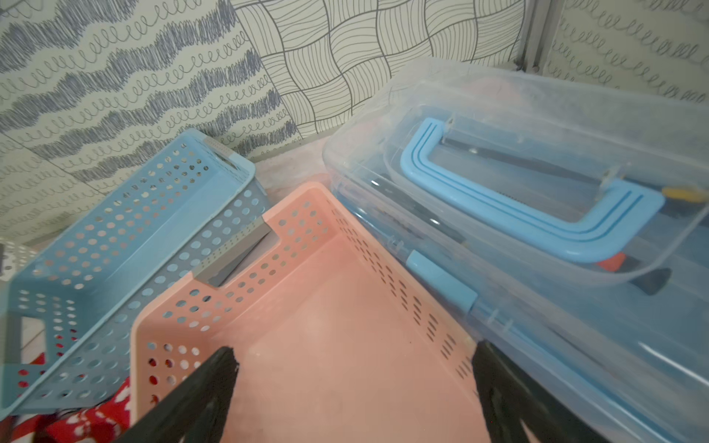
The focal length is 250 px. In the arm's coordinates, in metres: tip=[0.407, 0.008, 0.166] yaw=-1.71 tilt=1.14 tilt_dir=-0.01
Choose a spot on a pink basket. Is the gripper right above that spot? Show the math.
Pink basket: pixel (353, 353)
Going straight down, the gripper lands at: (399, 393)
Error right in the image: about -0.039 m
Error up in the image: about 0.030 m
Image right, in the arm's axes = (cos(yaw), sin(yaw)) = (cos(-1.71), sin(-1.71)) = (-0.139, -0.990)
Image up, in the arm's axes = (-sin(yaw), cos(yaw)) = (0.990, -0.139)
Move = error right * image right + error up * image up = -0.039 * (-0.139, -0.990) + 0.030 * (0.990, -0.139) = (0.035, 0.034) m
New position = tip + move = (0.407, 0.008) + (0.035, 0.034) = (0.442, 0.042) m
Length of the move = sqrt(0.035^2 + 0.034^2) = 0.049 m
Lined up (within 0.02 m)? 0.049 >= 0.02, so no
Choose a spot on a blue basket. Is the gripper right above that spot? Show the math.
Blue basket: pixel (195, 194)
Going straight down, the gripper lands at: (399, 393)
Error right in the image: about -0.320 m
Error up in the image: about 0.271 m
Image right, in the arm's axes = (cos(yaw), sin(yaw)) = (cos(-1.71), sin(-1.71)) = (-0.139, -0.990)
Image up, in the arm's axes = (-sin(yaw), cos(yaw)) = (0.990, -0.139)
Move = error right * image right + error up * image up = -0.320 * (-0.139, -0.990) + 0.271 * (0.990, -0.139) = (0.313, 0.279) m
New position = tip + move = (0.407, 0.008) + (0.313, 0.279) = (0.720, 0.287) m
Length of the move = sqrt(0.313^2 + 0.279^2) = 0.419 m
Lined up (within 0.02 m)? 0.419 >= 0.02, so no
